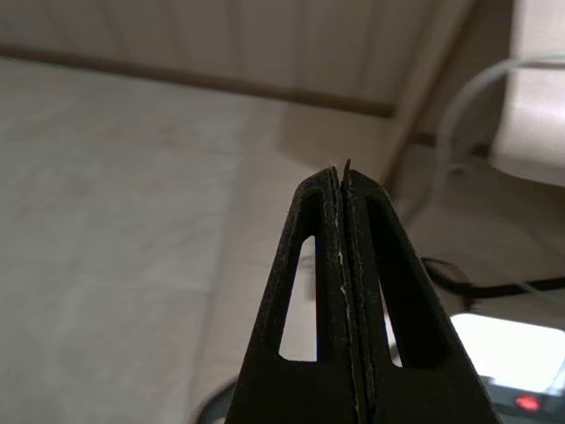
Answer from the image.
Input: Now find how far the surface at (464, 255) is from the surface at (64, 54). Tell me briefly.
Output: Going straight from the surface at (64, 54) to the surface at (464, 255) covers 34.9 in.
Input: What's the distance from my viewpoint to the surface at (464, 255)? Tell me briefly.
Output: In camera coordinates, the surface at (464, 255) has a depth of 43.2 in.
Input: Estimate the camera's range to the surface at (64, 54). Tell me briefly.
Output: In this image, the depth of the surface at (64, 54) is roughly 44.9 in.
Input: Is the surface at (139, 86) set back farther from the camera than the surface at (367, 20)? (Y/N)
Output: Y
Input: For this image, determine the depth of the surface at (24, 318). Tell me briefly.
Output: The range from the camera to the surface at (24, 318) is 41.7 in.
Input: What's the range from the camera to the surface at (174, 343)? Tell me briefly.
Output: The distance from the camera to the surface at (174, 343) is 41.4 in.
